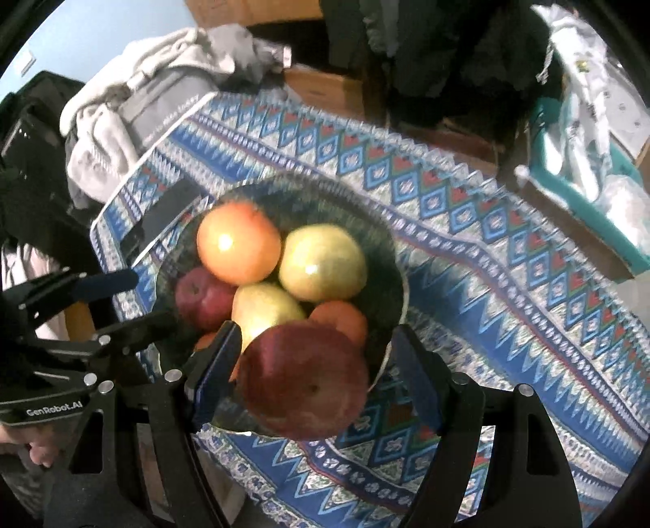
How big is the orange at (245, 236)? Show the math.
Actual size: about 5.8 cm
Opposite edges: (210, 271), (266, 216)
Size in pixels = sqrt((266 - 210)^2 + (271 - 216)^2) = 78 px
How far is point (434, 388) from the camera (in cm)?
6.8
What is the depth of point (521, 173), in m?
0.279
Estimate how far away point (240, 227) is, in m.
0.166
